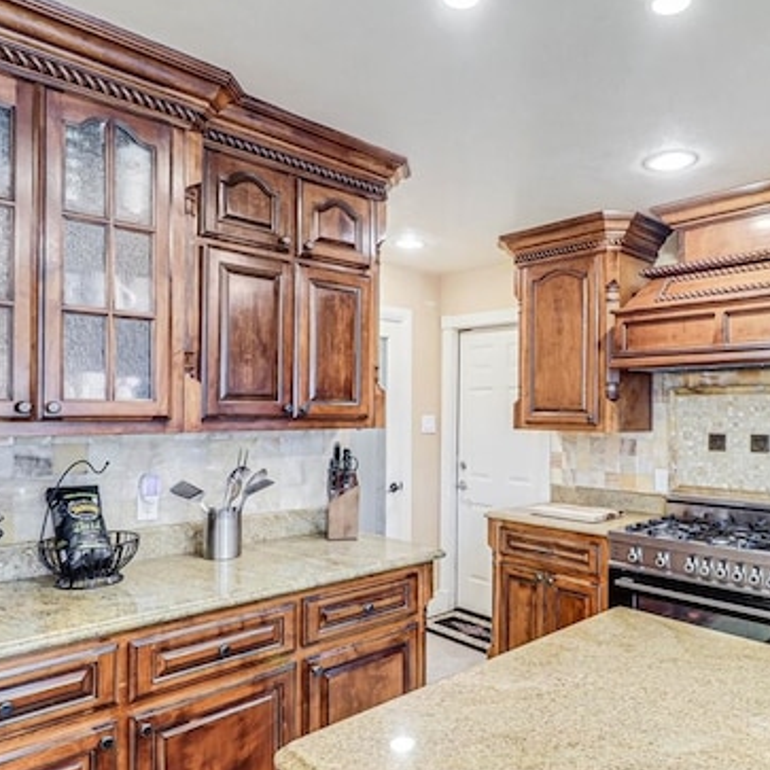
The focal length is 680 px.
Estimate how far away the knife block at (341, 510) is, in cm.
279.1
